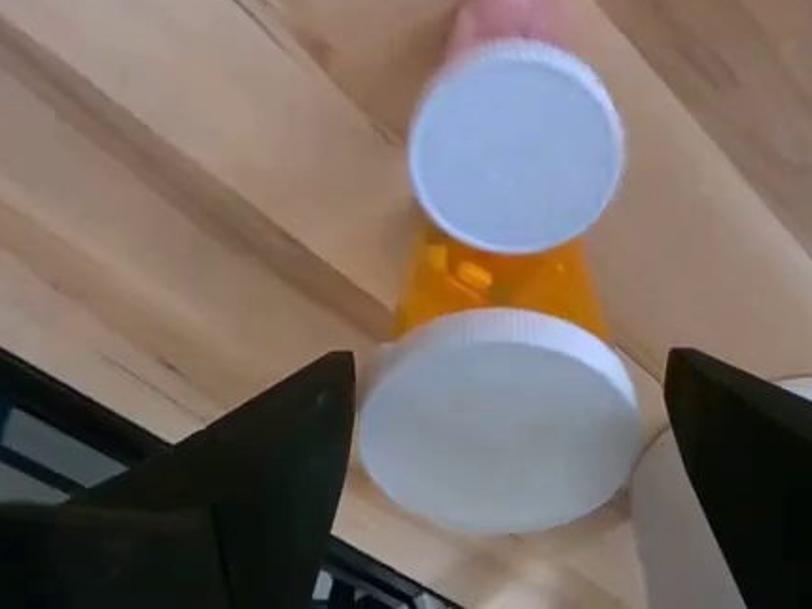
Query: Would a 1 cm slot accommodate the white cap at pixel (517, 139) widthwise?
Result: No.
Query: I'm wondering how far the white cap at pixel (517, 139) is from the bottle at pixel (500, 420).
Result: About 4 cm.
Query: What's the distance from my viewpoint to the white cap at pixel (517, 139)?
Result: About 7 cm.
